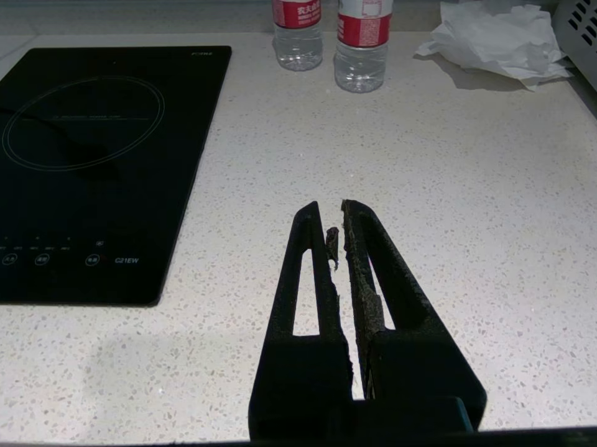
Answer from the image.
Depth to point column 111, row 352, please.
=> It's about 0.303 meters away.
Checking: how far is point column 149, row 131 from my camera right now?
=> 0.466 meters.
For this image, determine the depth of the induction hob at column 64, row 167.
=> Around 0.430 meters.
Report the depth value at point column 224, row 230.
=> That's 0.373 meters.
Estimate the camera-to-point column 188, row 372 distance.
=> Point column 188, row 372 sits about 0.291 meters away.
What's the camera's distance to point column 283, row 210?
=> Maybe 0.386 meters.
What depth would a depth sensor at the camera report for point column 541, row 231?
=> 0.360 meters, roughly.
